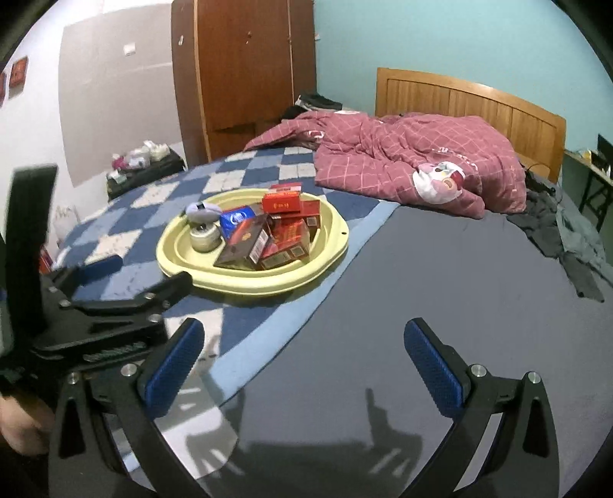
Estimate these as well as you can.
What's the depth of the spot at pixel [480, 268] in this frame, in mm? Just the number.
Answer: 294
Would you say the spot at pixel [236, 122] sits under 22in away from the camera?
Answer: no
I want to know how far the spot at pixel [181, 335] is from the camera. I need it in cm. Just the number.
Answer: 8.8
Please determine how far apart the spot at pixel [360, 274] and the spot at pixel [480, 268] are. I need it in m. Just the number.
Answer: 0.204
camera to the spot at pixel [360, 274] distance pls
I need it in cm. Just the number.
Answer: 30.1
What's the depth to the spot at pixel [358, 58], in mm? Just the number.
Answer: 1330
